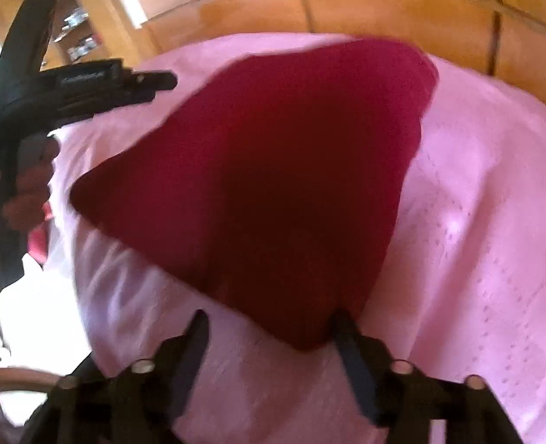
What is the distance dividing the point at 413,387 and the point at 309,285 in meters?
0.071

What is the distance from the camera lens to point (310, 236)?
140 millimetres

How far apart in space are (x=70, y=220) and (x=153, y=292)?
0.213m

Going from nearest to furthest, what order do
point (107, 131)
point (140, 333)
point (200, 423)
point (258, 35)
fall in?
point (200, 423), point (140, 333), point (107, 131), point (258, 35)

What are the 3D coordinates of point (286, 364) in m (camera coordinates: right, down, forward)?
(0.008, 0.079, 0.134)

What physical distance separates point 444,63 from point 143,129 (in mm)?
491

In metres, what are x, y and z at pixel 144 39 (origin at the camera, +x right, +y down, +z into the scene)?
(-0.547, -0.815, 0.872)

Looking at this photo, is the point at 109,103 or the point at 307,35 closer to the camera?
the point at 109,103

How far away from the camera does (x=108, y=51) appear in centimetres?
156.0

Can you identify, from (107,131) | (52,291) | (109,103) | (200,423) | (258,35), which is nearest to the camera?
(200,423)

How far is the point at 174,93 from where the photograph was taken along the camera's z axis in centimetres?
43.0

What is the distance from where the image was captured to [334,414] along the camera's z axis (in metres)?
0.111

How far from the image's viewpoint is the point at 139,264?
20.2cm

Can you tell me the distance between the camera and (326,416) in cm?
11.1

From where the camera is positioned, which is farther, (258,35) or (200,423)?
(258,35)

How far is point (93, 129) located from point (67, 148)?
8.4 centimetres

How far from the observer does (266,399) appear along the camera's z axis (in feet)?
0.407

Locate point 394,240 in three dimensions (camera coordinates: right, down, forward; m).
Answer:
(0.082, 0.011, 0.168)

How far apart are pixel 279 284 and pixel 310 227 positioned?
35 millimetres

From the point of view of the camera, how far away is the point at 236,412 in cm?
12.3

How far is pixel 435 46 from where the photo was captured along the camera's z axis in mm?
357

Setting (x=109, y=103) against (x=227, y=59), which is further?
(x=227, y=59)

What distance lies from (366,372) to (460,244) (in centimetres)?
13.1
